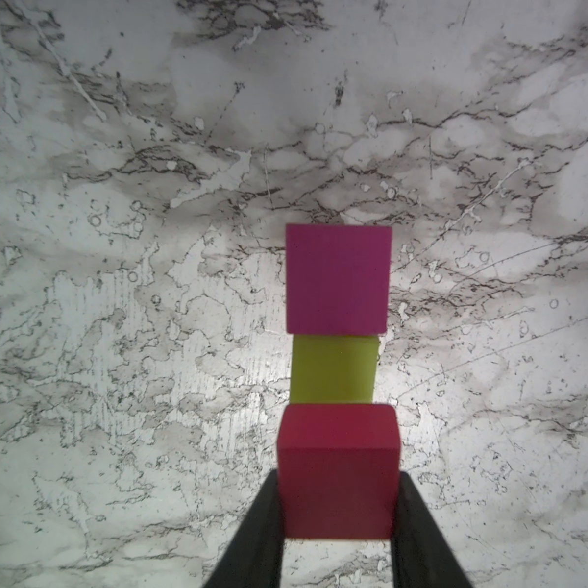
### The dark red block @ (337,442) — how wide is it in reality?
3 cm

### Do you know how wide the magenta cube @ (337,256) is?
3 cm

### The dark red block @ (337,442) and the yellow-green block @ (333,360): which of them is farther from the lens?
1) the dark red block 2) the yellow-green block
2

### I'd like the distance from the camera to the magenta cube @ (337,256).
1) 4 cm 2) 15 cm 3) 6 cm 4) 9 cm
4

